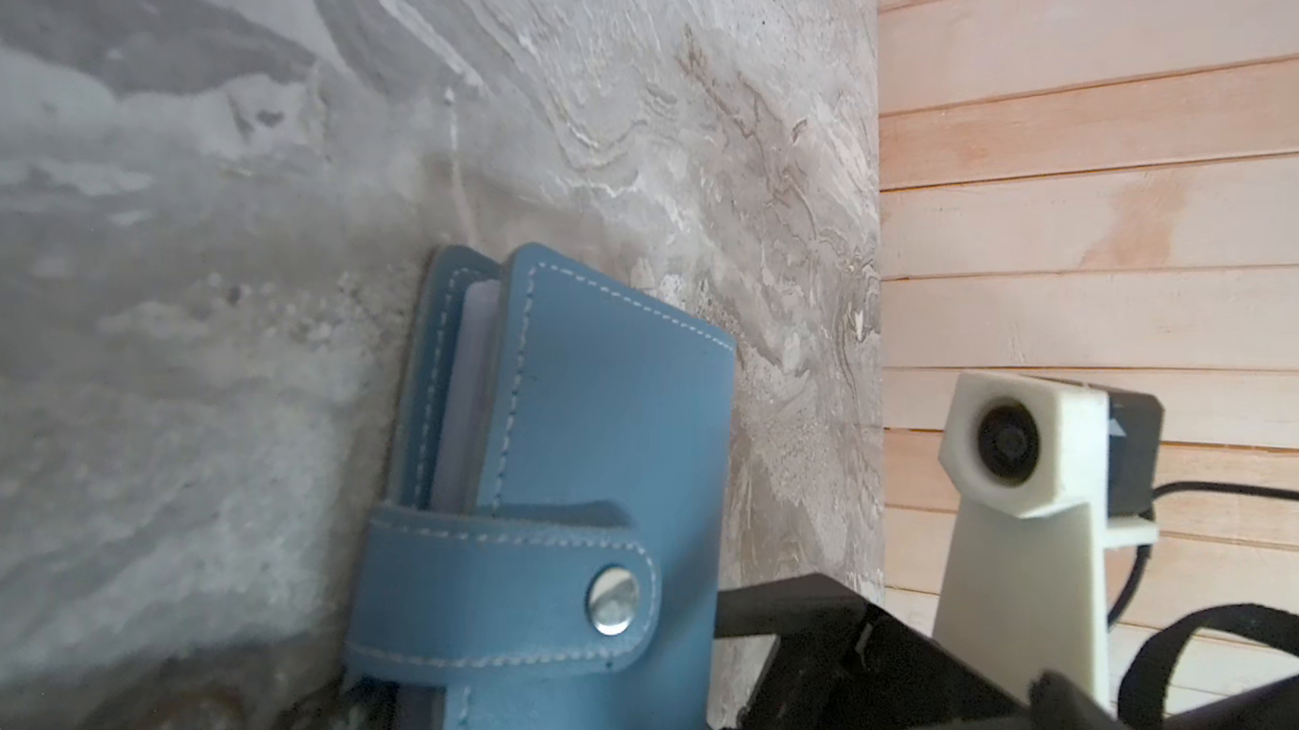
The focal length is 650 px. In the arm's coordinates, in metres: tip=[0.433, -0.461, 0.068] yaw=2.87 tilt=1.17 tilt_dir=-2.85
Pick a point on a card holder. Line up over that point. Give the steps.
Card holder: pixel (597, 428)
Where the gripper would land: (569, 686)
Error right in the image: about 0.009 m
Error up in the image: about 0.038 m
Image right, in the arm's axes = (cos(yaw), sin(yaw)) = (cos(2.87), sin(2.87)) = (-0.963, 0.268)
Image up, in the arm's axes = (-sin(yaw), cos(yaw)) = (-0.268, -0.963)
Move = error right * image right + error up * image up = 0.009 * (-0.963, 0.268) + 0.038 * (-0.268, -0.963) = (-0.019, -0.034) m
Goal = tip + move = (0.433, -0.461) + (-0.019, -0.034) = (0.414, -0.495) m
Length of the move = sqrt((-0.019)^2 + (-0.034)^2) = 0.039 m
Lined up to begin with (within 0.02 m)? 0.039 >= 0.02, so no
